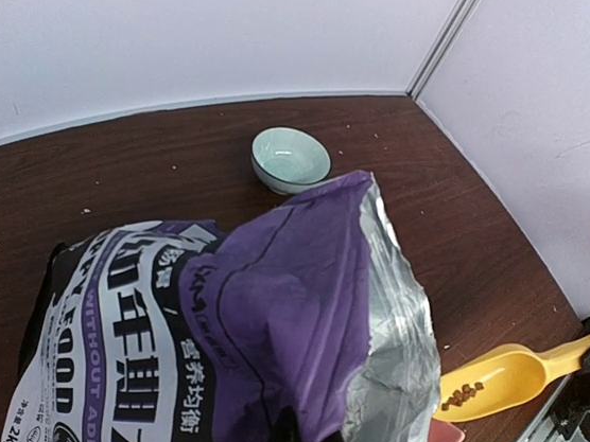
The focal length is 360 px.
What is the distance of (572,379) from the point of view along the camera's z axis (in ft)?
1.469

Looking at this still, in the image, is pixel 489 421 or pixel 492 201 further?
pixel 492 201

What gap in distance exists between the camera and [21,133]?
0.444 meters

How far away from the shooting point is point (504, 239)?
2.003ft

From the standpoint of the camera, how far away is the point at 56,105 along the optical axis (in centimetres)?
46.1

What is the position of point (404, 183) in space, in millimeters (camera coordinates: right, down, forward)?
(194, -67, 610)

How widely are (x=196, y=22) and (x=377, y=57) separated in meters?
0.415

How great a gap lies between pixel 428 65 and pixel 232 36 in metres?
0.522

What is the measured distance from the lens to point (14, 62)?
0.367 metres

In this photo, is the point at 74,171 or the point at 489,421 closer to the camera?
the point at 489,421

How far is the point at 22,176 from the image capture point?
40.1 cm

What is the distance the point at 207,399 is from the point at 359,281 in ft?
0.201

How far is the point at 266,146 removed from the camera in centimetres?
49.5

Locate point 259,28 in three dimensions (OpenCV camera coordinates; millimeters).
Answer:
(-61, -329, 547)

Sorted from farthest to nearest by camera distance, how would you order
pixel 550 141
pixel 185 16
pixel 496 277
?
pixel 550 141, pixel 496 277, pixel 185 16

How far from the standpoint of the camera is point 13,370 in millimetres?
267

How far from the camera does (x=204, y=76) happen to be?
1.885 ft

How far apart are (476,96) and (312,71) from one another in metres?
0.395

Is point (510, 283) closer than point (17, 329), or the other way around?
point (17, 329)

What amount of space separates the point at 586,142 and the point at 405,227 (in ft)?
1.436

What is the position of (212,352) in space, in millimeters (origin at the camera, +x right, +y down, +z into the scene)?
(-27, 42, 108)

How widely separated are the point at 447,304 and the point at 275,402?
1.476 ft

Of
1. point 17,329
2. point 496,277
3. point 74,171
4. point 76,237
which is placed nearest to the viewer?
point 17,329
